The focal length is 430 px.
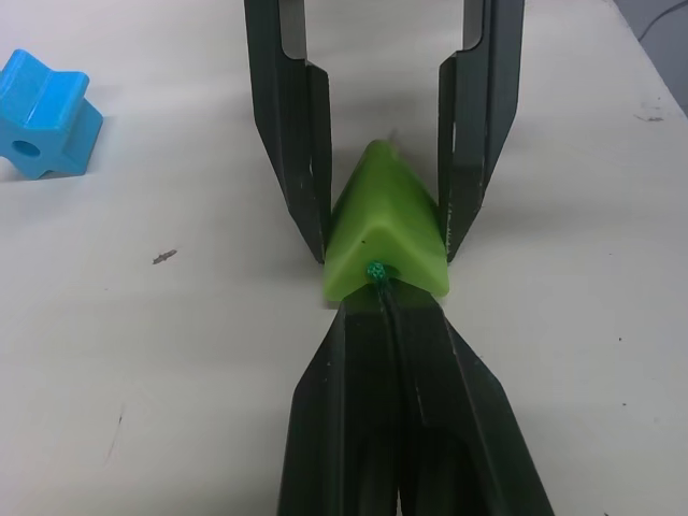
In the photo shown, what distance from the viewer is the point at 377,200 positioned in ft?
0.311

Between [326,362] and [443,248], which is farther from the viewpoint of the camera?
[443,248]

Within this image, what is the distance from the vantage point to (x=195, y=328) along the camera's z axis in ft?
0.365

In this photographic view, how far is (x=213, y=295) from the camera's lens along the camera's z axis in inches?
4.56

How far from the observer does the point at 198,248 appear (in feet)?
0.411

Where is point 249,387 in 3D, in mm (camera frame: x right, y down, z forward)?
(-23, 31, 101)

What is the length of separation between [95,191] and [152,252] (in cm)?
4.0

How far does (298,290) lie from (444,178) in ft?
0.153

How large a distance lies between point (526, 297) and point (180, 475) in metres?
0.091

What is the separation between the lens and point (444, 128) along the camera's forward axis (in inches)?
3.85

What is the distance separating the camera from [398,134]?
5.23 inches

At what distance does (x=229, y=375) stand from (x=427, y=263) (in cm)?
5.5

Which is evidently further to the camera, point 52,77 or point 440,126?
point 52,77

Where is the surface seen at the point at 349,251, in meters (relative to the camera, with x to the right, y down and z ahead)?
(0.001, -0.001, 0.095)

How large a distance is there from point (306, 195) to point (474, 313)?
50 mm

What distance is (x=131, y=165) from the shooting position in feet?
0.493

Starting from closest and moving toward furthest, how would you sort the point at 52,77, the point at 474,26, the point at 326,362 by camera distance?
the point at 326,362
the point at 474,26
the point at 52,77

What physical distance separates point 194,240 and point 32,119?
0.220ft

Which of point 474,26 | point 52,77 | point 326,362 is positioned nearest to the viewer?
point 326,362

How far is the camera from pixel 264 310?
111 mm

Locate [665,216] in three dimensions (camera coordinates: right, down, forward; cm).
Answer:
(8.7, -1.1, 11.4)

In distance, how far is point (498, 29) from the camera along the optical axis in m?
0.086

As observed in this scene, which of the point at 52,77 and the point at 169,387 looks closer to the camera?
the point at 169,387
